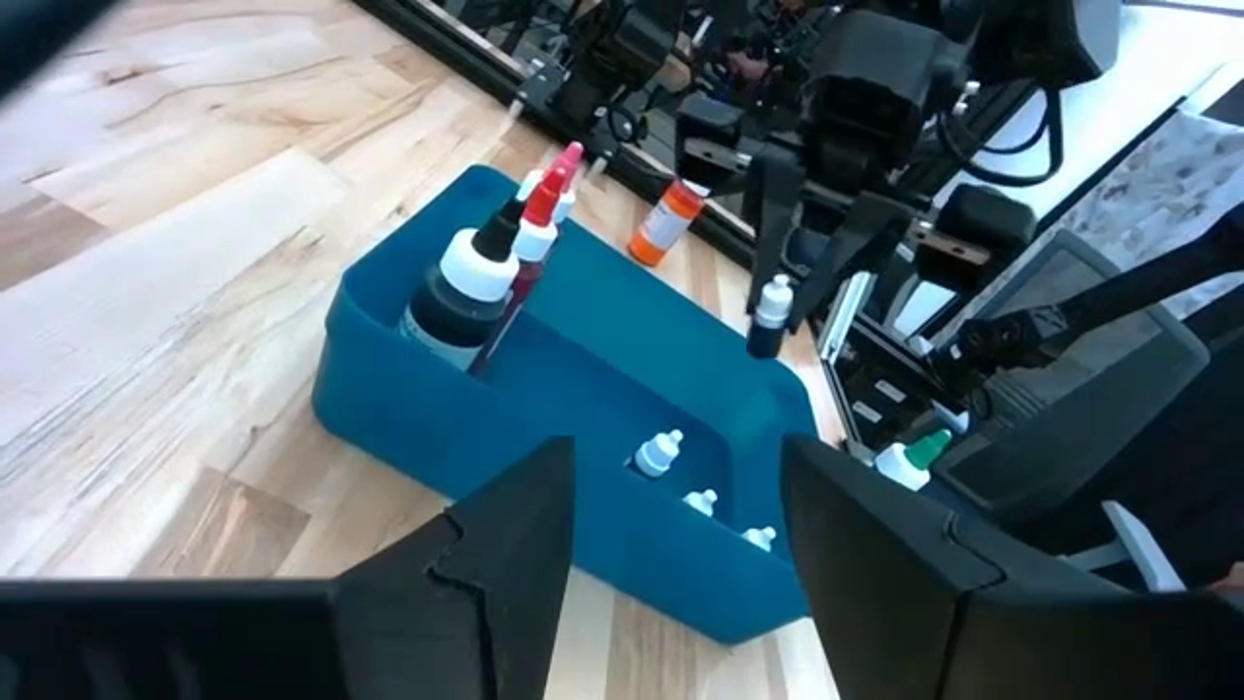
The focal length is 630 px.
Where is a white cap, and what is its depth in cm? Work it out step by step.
Position in the image: (477, 275)
Endpoints: (448, 249), (510, 286)
Size in the image = sqrt((510 - 448)**2 + (286 - 249)**2) = 72 px
Physical size ~ 2.7 cm
Depth = focal length * physical size / size in the image = 630 * 2.7 / 72 = 23.6 cm
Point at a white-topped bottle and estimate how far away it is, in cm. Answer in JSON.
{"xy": [654, 455], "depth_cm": 32.0}
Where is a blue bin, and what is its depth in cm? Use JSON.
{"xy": [607, 385], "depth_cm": 41.2}
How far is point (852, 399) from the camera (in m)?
0.85
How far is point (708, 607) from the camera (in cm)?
29.0
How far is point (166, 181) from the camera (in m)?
0.31
